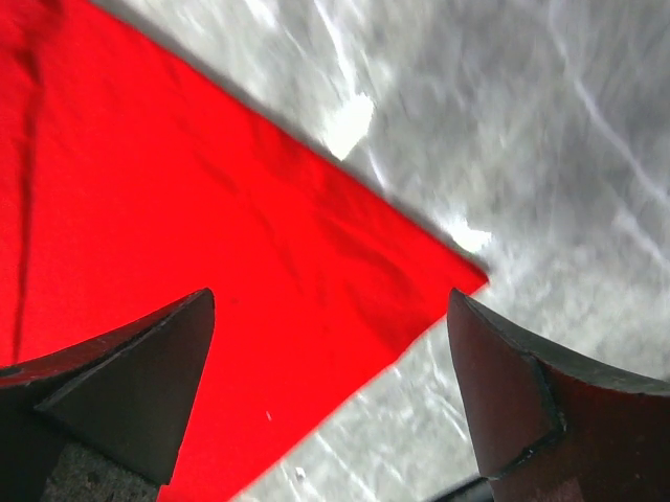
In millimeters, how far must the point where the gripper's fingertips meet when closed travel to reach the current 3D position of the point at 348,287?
56

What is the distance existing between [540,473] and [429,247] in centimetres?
11.1

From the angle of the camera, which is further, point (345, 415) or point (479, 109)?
point (345, 415)

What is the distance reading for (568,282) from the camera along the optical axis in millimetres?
167

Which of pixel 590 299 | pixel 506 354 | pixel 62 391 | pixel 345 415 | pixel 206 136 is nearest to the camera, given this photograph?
pixel 62 391

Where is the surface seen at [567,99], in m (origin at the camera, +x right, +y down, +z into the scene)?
(0.075, -0.050, 0.135)

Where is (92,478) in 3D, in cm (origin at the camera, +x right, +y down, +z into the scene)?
(-4.9, 4.5, 7.9)

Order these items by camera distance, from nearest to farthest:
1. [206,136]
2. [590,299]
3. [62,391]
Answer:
[62,391]
[590,299]
[206,136]

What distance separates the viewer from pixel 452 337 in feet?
0.461

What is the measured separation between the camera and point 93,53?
190 millimetres

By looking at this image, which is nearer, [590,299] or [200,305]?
[200,305]

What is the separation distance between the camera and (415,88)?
15.0cm

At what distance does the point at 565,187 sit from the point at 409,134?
0.061m

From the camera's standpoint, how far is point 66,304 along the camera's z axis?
30.9 cm

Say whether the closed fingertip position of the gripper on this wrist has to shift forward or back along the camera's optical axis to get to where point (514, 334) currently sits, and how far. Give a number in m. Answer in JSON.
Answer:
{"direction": "back", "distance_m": 0.049}

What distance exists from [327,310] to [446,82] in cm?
12.6

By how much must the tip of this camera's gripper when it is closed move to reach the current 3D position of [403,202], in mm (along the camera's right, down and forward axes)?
(31, -38, 25)

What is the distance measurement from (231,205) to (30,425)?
15.1 cm

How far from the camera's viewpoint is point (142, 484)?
9.7cm

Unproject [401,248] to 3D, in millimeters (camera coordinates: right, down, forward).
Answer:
(26, 0, 185)

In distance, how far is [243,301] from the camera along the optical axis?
0.238 metres

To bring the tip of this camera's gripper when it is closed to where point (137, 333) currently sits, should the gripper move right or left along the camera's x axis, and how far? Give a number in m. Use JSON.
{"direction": "left", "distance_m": 0.045}

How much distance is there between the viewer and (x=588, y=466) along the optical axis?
0.063 meters

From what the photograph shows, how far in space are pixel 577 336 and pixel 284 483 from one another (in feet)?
0.862

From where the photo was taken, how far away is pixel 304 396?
0.263 meters

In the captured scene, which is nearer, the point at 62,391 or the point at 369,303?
the point at 62,391

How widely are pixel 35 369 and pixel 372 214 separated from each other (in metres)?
0.132
